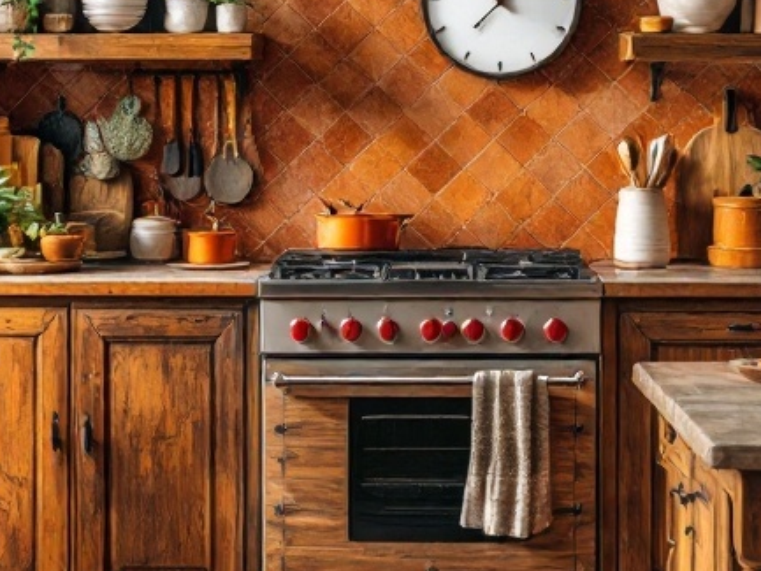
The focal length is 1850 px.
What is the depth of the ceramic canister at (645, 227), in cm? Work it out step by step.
Opposite edges: (642, 188), (642, 269)
Actual span ≈ 24.0 cm
Apparent span = 269 - 188 = 81 px
Depth = focal length · actual span / apparent span = 1850 · 24.0 / 81 = 548.1 cm
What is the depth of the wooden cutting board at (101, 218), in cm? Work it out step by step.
Opposite edges: (88, 177), (88, 254)
Actual span ≈ 24.5 cm
Apparent span = 254 - 177 = 77 px
Depth = focal length · actual span / apparent span = 1850 · 24.5 / 77 = 588.6 cm
